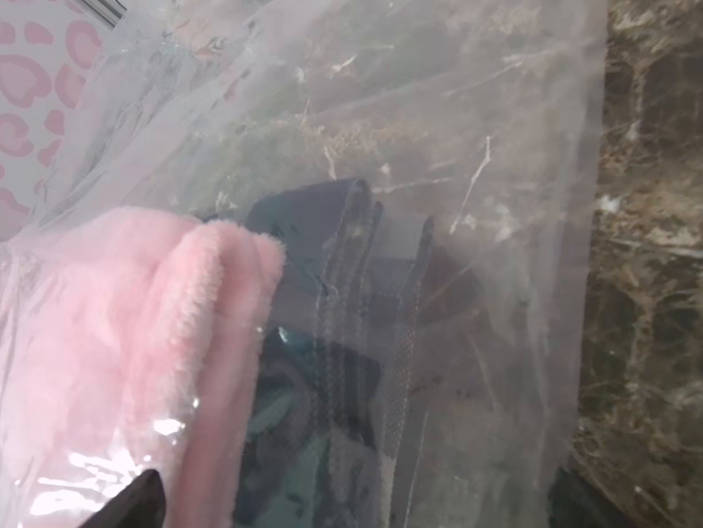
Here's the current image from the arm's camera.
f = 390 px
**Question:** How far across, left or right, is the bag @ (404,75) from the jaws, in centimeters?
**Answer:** Right: 3.3 centimeters.

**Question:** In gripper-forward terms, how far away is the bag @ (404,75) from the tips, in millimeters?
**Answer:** Around 232 millimeters.

